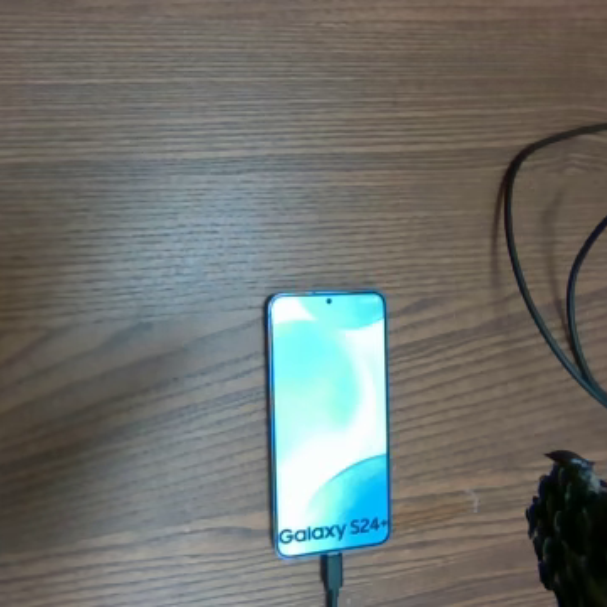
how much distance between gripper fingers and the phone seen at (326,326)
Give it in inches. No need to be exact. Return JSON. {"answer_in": 9}
